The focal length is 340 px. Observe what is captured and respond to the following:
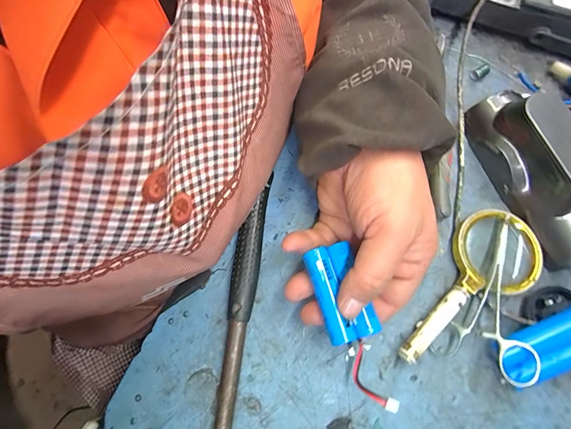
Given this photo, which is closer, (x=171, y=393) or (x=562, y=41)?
(x=171, y=393)

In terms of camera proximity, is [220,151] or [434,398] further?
[434,398]

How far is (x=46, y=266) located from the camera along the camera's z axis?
0.579 ft

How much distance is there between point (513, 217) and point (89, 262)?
31.3cm

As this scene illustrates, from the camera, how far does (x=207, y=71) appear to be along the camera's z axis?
16.2cm

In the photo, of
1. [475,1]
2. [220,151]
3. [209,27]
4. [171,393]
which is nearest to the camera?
[209,27]

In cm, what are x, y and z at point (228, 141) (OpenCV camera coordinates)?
(-3.1, -4.0, 18.6)

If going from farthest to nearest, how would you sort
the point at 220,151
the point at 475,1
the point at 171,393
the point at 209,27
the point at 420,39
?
the point at 475,1, the point at 171,393, the point at 420,39, the point at 220,151, the point at 209,27

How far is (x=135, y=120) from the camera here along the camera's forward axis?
120 millimetres

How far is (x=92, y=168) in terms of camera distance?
0.398ft

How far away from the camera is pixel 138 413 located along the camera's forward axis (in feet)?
0.821

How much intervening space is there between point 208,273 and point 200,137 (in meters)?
0.140

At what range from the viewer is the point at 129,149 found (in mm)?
124

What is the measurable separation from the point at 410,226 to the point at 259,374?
0.157 meters

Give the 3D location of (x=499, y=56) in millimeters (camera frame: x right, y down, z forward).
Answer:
(222, -164, 350)

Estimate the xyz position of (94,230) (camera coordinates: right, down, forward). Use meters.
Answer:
(-0.081, 0.007, 0.146)

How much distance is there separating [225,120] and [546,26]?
1.124 feet

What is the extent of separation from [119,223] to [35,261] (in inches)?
2.43

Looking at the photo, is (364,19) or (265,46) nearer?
(265,46)

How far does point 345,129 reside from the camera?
20.9 cm

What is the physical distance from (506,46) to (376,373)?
34.9 cm

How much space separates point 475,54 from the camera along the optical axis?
1.149ft

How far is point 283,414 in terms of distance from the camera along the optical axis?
0.816 feet
